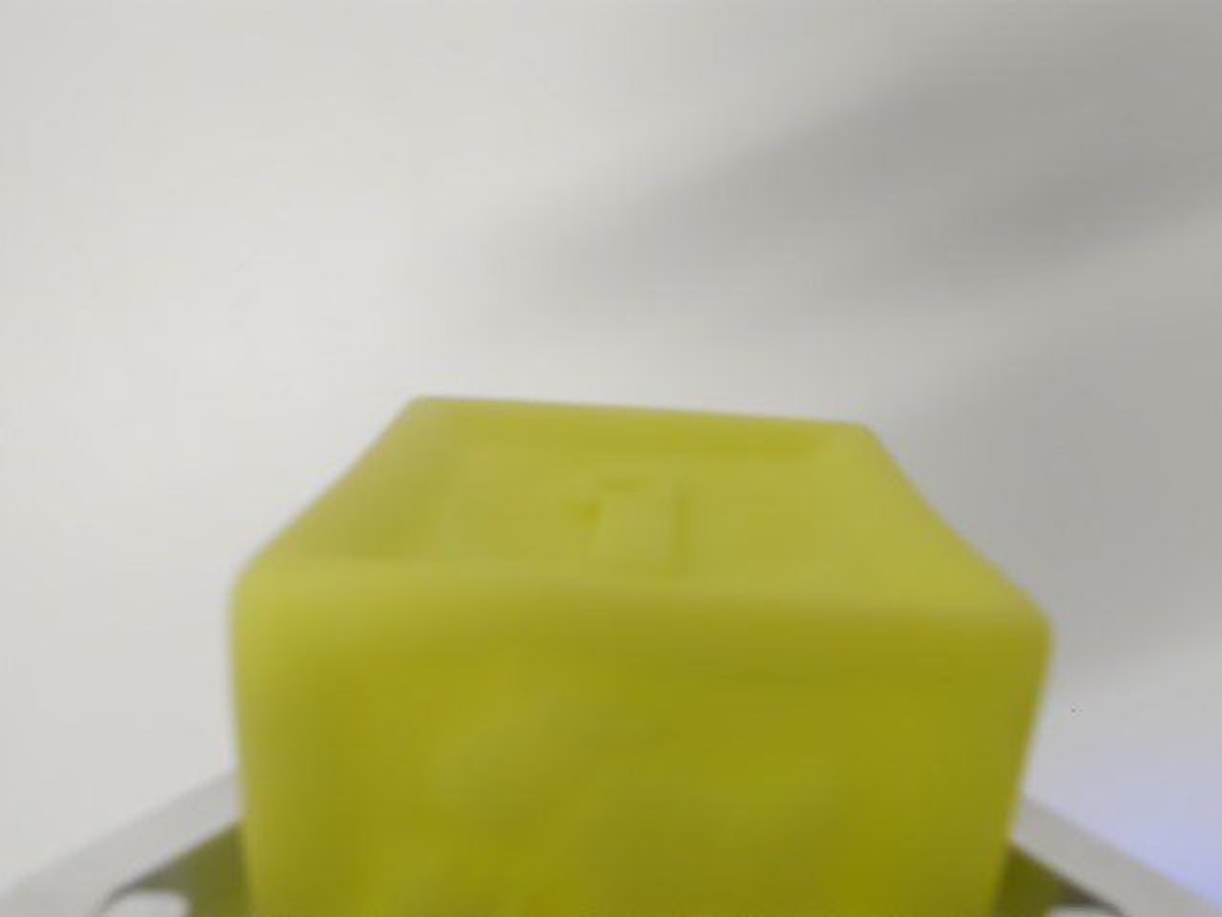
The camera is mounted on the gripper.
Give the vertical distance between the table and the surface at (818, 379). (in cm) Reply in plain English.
The surface at (818, 379) is 0.0 cm above the table.
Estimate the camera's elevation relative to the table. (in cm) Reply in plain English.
The lens's height over the table is 36.1 cm.
